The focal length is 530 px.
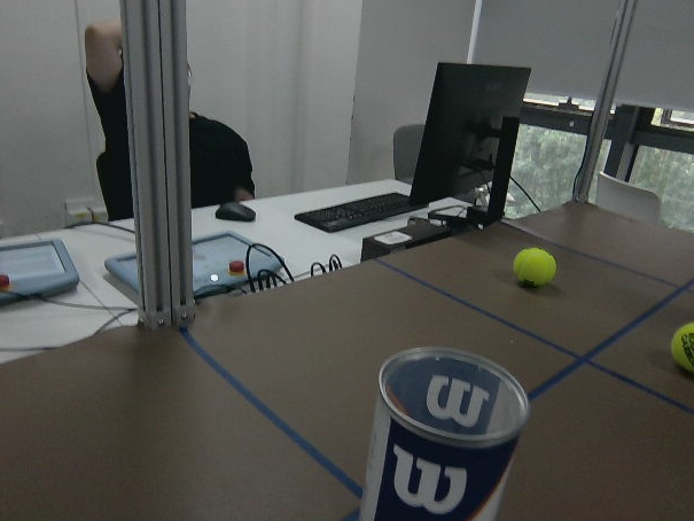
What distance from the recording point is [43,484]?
44.9cm

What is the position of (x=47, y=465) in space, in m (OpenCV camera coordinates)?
(-0.266, 0.182, 0.469)

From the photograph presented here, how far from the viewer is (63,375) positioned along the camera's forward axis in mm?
585

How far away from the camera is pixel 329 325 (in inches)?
29.14

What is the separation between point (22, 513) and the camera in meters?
0.420

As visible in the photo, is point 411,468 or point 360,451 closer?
point 411,468

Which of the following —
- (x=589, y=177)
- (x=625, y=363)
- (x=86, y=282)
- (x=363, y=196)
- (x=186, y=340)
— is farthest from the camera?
(x=363, y=196)

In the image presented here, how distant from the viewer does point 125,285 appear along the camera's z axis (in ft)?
3.343

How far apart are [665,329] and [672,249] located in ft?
1.407

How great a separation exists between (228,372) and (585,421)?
0.407 m

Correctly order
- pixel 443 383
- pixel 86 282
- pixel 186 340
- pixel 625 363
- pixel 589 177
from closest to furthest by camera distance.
pixel 443 383 → pixel 186 340 → pixel 625 363 → pixel 86 282 → pixel 589 177

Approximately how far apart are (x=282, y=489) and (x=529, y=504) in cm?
22.1

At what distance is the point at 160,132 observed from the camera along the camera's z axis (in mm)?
602

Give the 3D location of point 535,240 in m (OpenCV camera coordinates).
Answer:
(0.402, -0.043, 1.143)

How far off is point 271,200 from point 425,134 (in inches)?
25.37

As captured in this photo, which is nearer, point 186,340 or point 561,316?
point 186,340

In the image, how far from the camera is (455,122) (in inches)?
48.21

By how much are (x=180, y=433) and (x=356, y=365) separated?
8.78 inches

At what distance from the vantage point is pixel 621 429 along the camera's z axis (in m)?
0.585

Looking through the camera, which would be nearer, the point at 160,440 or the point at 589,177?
the point at 160,440

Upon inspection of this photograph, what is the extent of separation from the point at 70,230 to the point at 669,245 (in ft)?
4.517

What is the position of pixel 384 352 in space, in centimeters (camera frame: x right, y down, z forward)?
(4.9, 11.9, 68.7)

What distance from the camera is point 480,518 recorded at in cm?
25.9
